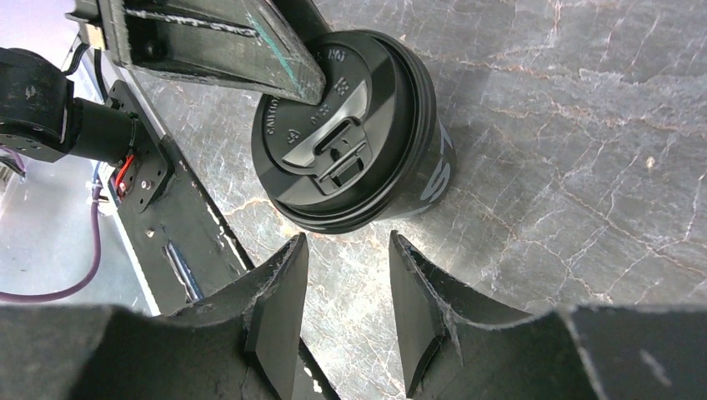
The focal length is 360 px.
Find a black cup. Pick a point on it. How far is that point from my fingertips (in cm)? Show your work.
Where the fingertips would meet: at (347, 241), depth ≈ 15.0 cm
Black cup: at (354, 160), depth ≈ 13.7 cm
Forward = object depth - fingertip depth = 13.7 - 15.0 = -1.3 cm
Right of the fingertips ≈ 0.3 cm
Down from the fingertips ≈ -3.2 cm
Straight-line distance = √(forward² + right² + down²) = √((-1.3)² + 0.3² + (-3.2)²) = 3.5 cm
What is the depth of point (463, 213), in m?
0.217
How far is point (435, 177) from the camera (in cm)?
17.7
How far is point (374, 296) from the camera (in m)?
0.240
